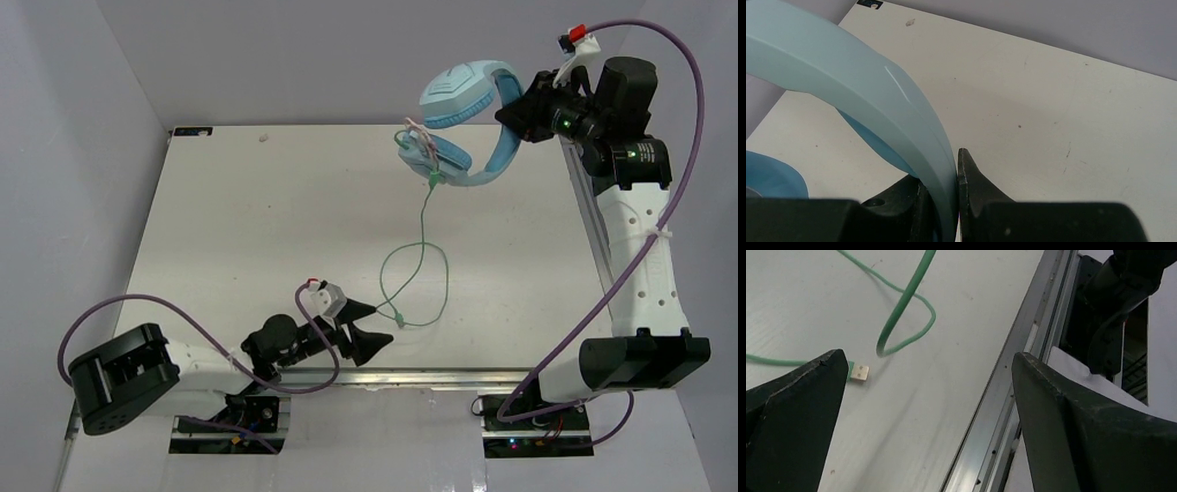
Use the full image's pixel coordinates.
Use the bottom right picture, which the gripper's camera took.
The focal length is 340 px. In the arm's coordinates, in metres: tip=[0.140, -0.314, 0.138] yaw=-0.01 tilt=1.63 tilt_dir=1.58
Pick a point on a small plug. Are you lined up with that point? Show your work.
Small plug: at (858, 372)
Where the gripper would land, going straight down: (874, 459)
Error right in the picture: about -0.023 m
Error up in the picture: about 0.064 m
Picture right, in the arm's axes = (cos(yaw), sin(yaw)) = (cos(-0.01), sin(-0.01)) = (1.000, -0.010)
Picture up, in the arm's axes = (-sin(yaw), cos(yaw)) = (0.010, 1.000)
Move = error right * picture right + error up * picture up = -0.023 * (1.000, -0.010) + 0.064 * (0.010, 1.000) = (-0.022, 0.064) m
Goal = tip + move = (0.140, -0.314) + (-0.022, 0.064) = (0.118, -0.250) m
Length of the move = sqrt((-0.022)^2 + 0.064^2) = 0.068 m
Lined up (within 0.02 m)? 0.068 >= 0.02, so no
